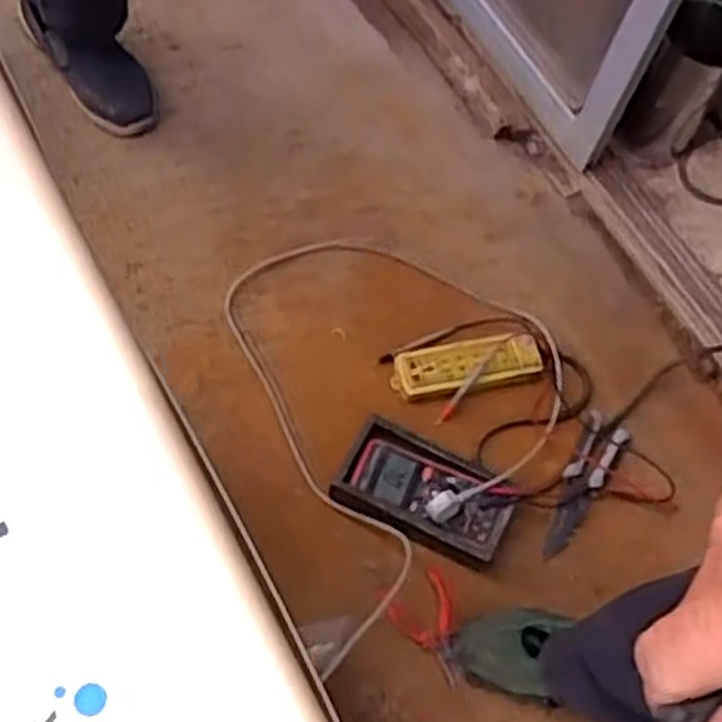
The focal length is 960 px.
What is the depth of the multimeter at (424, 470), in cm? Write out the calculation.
Edge pixels: (349, 454), (506, 532)
Real size parallel to the image plane ≈ 22.5 cm
Size in the image = sqrt((506 - 349)^2 + (532 - 454)^2) = 175 px
Depth = focal length * real size / size in the image = 960 * 22.5 / 175 = 123.4 cm
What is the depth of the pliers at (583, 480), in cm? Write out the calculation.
Edge pixels: (613, 426), (547, 559)
Real size parallel to the image plane ≈ 18.9 cm
Size in the image = sqrt((613 - 547)^2 + (559 - 426)^2) = 148 px
Depth = focal length * real size / size in the image = 960 * 18.9 / 148 = 122.6 cm
